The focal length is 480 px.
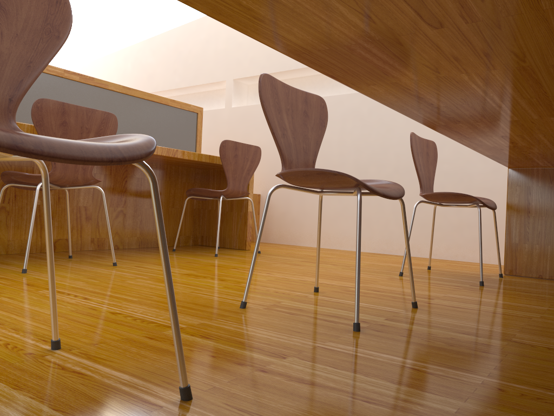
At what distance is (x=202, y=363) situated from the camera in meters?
0.88

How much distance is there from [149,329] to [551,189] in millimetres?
2131

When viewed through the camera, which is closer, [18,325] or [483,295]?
[18,325]

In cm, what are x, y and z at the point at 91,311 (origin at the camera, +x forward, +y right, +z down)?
(125, -48, 27)

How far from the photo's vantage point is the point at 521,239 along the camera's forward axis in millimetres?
2459

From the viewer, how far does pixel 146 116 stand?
10.4ft

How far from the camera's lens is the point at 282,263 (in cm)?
258

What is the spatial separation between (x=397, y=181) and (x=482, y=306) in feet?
6.45

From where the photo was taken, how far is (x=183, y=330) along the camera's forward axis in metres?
1.10

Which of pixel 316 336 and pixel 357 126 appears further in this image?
pixel 357 126

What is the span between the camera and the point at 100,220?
2864 millimetres

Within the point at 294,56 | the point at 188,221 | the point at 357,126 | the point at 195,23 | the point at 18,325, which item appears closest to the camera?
the point at 294,56

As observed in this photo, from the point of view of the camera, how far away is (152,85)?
507 cm

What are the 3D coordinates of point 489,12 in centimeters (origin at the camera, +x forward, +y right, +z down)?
(63, 28, -26)

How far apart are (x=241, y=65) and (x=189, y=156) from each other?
184 cm

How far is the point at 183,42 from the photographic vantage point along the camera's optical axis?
4.82m

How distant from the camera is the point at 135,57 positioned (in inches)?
207

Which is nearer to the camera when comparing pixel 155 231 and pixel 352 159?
pixel 155 231

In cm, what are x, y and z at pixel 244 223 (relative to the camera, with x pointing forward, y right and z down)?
(329, -22, 11)

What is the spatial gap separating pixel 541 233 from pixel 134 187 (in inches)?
92.2

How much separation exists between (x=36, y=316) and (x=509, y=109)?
4.15 feet

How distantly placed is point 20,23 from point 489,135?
1.35m

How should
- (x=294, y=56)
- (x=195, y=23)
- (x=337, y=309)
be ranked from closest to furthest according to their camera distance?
(x=294, y=56)
(x=337, y=309)
(x=195, y=23)
